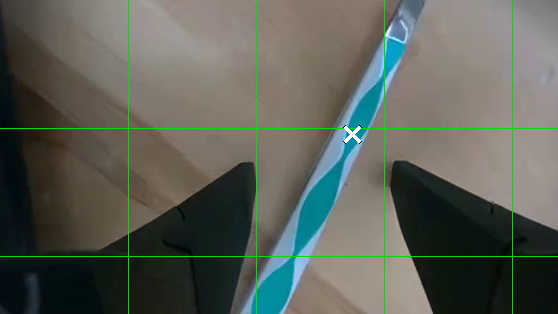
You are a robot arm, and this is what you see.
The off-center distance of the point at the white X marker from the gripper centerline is 6 mm to the right.
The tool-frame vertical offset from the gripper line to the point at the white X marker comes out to 16 mm up.
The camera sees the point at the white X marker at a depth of 102 mm.
